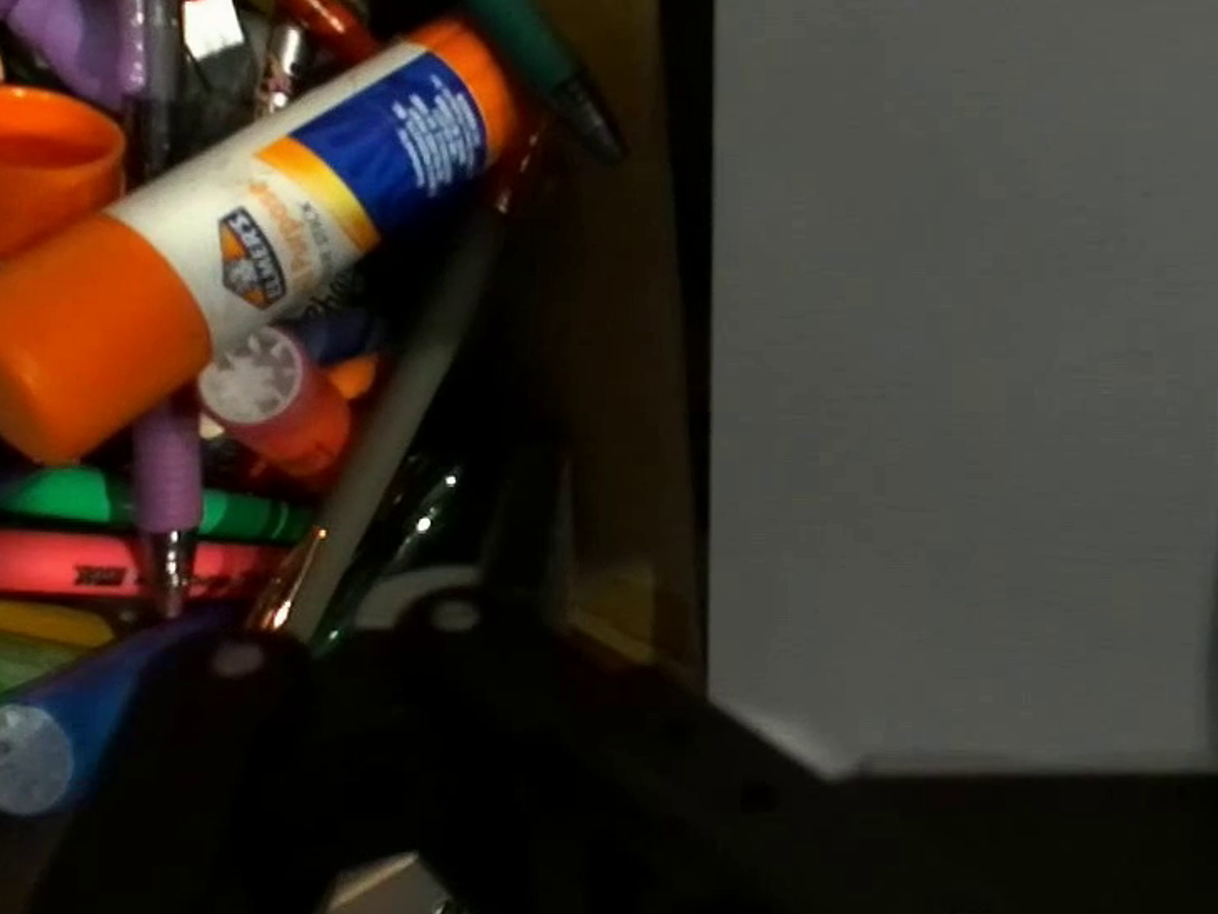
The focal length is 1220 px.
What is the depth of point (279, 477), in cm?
24.3
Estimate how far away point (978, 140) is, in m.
0.158
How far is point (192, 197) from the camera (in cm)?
17.9
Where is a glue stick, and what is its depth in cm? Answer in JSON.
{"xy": [84, 331], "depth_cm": 16.6}
